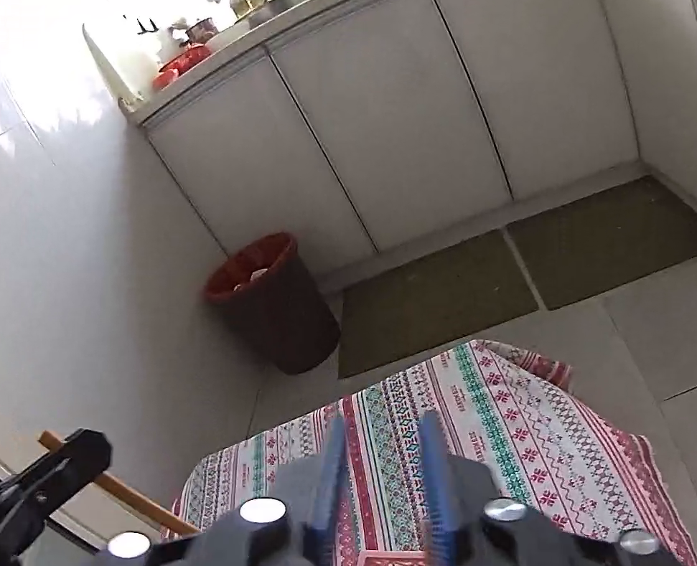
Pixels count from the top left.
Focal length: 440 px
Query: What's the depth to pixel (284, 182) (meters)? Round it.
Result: 1.12 m
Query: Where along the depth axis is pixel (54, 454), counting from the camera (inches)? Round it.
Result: 5 in
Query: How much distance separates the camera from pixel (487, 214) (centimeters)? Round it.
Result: 115 cm
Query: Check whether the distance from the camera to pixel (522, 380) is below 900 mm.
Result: Yes
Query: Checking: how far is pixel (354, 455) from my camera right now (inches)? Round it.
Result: 19 in
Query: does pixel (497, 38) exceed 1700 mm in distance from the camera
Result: No
